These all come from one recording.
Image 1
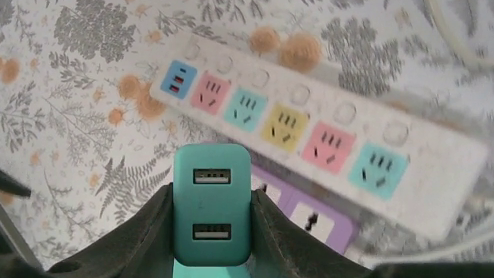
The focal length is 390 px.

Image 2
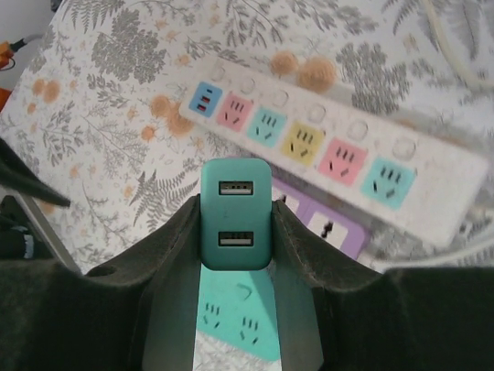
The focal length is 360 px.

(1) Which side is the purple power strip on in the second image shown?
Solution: right
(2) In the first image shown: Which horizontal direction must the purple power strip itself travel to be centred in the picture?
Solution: left
